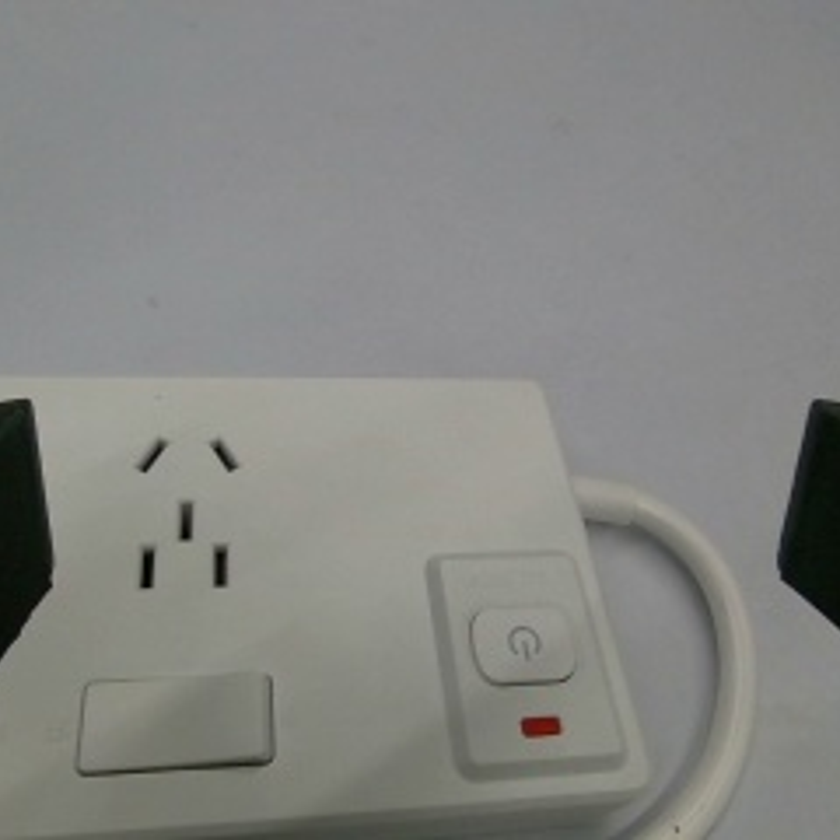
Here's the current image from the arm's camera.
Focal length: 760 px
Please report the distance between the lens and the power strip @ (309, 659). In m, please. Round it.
about 0.12 m
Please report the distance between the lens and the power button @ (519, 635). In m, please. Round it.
about 0.13 m
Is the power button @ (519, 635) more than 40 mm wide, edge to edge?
no
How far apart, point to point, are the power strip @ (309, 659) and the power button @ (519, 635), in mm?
about 36 mm
